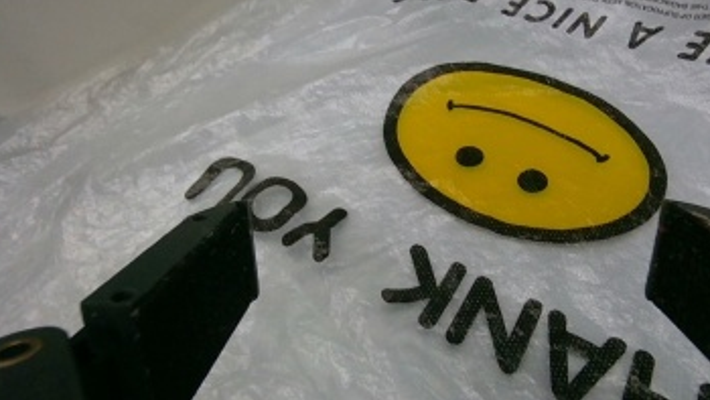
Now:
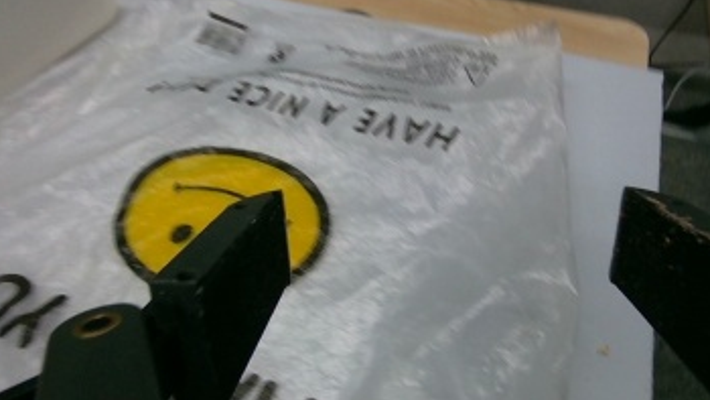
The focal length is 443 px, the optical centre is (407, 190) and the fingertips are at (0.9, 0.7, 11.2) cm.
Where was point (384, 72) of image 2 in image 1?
out of view
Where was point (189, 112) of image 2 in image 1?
[452, 25]
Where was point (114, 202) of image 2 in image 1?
[380, 114]
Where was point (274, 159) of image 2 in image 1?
[565, 84]
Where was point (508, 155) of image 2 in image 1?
out of view
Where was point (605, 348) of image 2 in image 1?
out of view
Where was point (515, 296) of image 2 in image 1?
out of view
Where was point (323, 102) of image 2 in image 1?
[632, 21]
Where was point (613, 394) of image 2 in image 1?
out of view
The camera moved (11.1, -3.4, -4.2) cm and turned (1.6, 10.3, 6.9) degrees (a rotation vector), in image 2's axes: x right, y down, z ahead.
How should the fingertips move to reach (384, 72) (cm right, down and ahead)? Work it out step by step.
Match in image 1: out of view, so can't triangulate
Estimated depth ≈ 32.2 cm
Right of the camera = (x − centre x) × depth ÷ focal length = (384 − 407) × 32.2 ÷ 443 = -1.7 cm
Down from the camera = (y − centre y) × depth ÷ focal length = (72 − 190) × 32.2 ÷ 443 = -8.6 cm
From the fingertips = (right, down, depth) − fingertips = (-1.7, -8.6, 32.2) − (0.9, 0.7, 11.2) = (-2.6, -9.3, 21.0) cm
Would closing now pinch that exact spot? no
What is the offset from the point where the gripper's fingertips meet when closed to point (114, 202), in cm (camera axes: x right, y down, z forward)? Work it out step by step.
Match in image 1: (380, 114)
Lens distortion: small
Without the rotation = (380, 114) rotated by (-1.6, -10.3, -6.9) degrees = (290, 133)
Disparity in x = 290 − 114 = 176 px
Pixels from centre = 290 − 407 = -117 px
Depth = (focal length × move right − pixels from centre × move ahead) ÷ disparity = (443 × 11.1 − (-117) × (-4.2)) ÷ 176 = (4917.3 − 491.4) ÷ 176 = 4425.9 ÷ 176 = 25.1 cm
Right of the camera = (x − centre x) × depth ÷ focal length = (114 − 407) × 25.1 ÷ 443 = -16.6 cm
Down from the camera = (y − centre y) × depth ÷ focal length = (202 − 190) × 25.1 ÷ 443 = 0.7 cm
From the fingertips = (right, down, depth) − fingertips = (-16.6, 0.7, 25.1) − (0.9, 0.7, 11.2) = (-17.5, 0.0, 13.9) cm
Would closing now pinch that exact spot? no
